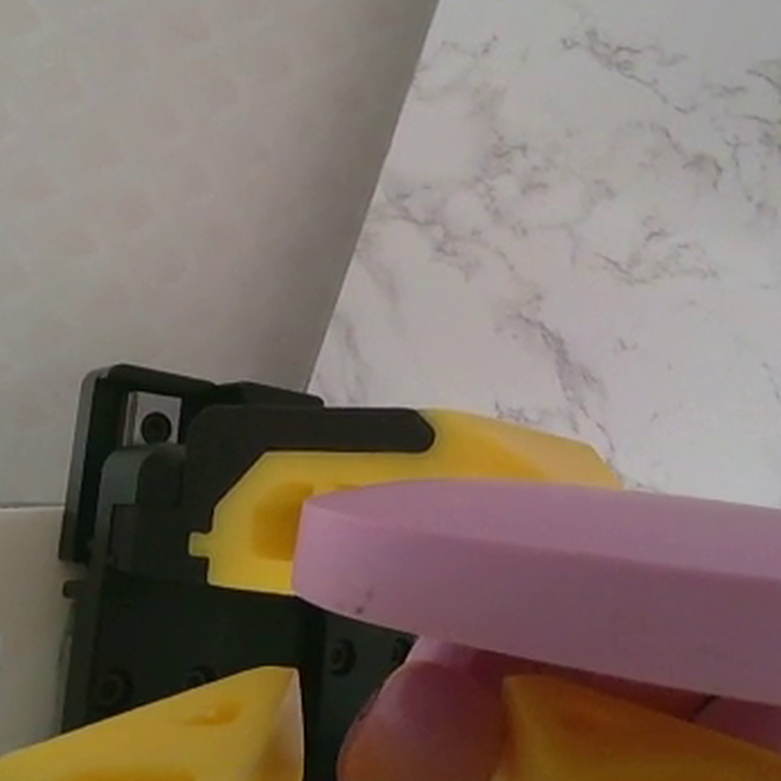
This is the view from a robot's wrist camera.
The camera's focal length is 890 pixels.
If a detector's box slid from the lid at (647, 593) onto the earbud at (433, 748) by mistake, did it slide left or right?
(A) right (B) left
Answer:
B
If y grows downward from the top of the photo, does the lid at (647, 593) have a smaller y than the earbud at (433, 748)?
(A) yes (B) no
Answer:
A
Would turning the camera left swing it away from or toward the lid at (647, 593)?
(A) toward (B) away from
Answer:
B
